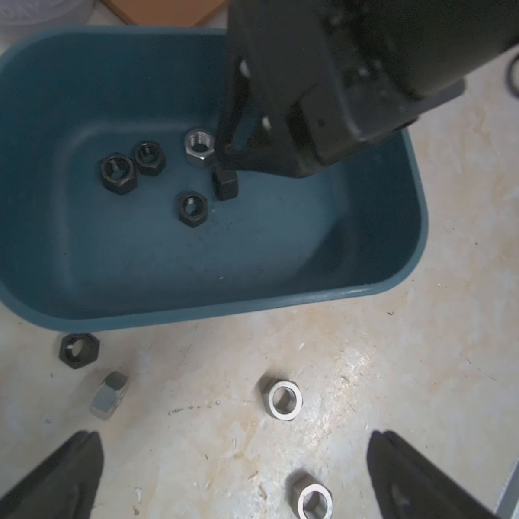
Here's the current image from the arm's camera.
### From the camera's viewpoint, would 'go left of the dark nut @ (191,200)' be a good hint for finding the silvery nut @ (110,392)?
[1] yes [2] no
1

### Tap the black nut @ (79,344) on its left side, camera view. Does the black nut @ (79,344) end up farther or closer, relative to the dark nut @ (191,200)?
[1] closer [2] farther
1

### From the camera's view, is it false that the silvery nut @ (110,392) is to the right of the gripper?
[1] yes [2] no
1

